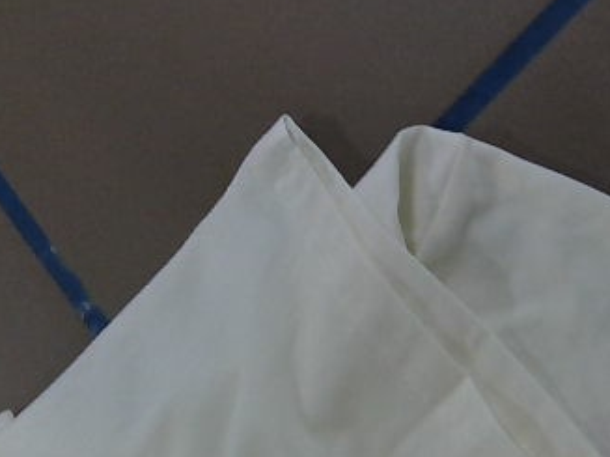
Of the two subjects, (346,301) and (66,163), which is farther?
(66,163)

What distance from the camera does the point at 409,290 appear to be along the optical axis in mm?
313

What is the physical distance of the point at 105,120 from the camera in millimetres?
386

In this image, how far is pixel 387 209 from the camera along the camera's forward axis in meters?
0.317

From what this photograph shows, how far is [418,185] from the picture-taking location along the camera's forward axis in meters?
0.312

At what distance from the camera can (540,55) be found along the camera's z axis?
0.990ft

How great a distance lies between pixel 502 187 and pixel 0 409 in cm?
24.8

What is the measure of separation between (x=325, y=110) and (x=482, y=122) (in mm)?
64

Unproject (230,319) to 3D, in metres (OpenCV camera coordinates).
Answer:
(-0.029, 0.037, 0.349)

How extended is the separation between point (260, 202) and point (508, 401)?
0.124m

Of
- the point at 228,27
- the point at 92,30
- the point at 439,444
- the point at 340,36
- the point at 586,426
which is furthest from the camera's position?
the point at 92,30

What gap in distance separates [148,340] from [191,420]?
38mm

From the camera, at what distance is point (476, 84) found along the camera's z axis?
31.2 centimetres

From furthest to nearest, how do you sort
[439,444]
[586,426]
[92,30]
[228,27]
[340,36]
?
[92,30] → [228,27] → [340,36] → [439,444] → [586,426]

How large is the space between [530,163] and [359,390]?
105 millimetres

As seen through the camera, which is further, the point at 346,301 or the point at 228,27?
the point at 228,27

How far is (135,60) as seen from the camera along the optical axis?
14.99 inches

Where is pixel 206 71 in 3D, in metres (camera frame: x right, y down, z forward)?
(-0.041, -0.065, 0.364)

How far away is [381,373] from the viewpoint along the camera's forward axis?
318mm

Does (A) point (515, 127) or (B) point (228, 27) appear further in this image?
(B) point (228, 27)

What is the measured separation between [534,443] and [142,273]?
17.6 centimetres

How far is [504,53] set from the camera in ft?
1.009

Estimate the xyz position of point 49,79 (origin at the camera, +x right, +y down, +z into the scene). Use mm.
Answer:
(-115, -68, 401)
